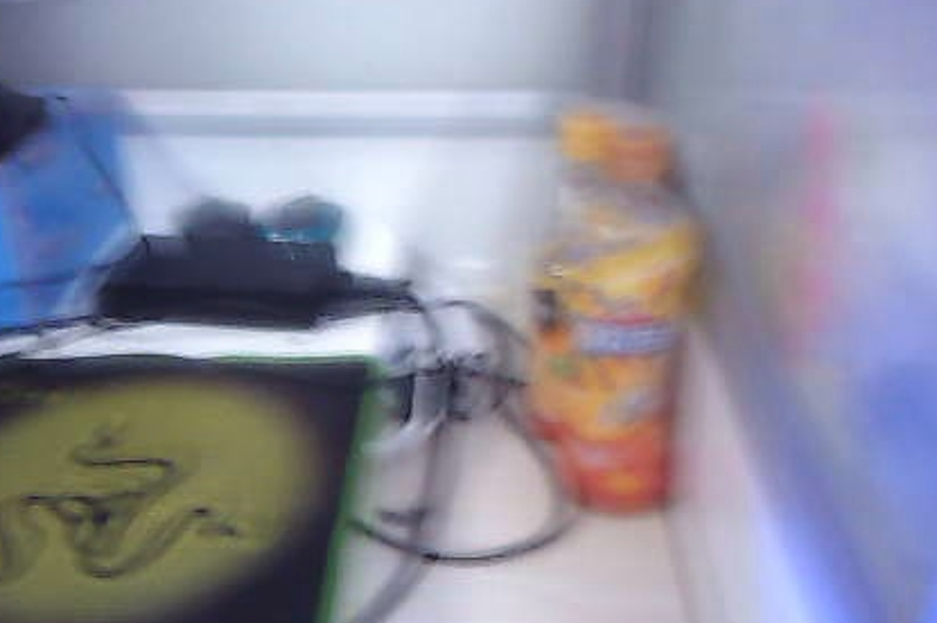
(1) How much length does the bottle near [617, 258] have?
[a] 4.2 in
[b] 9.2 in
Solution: [b]
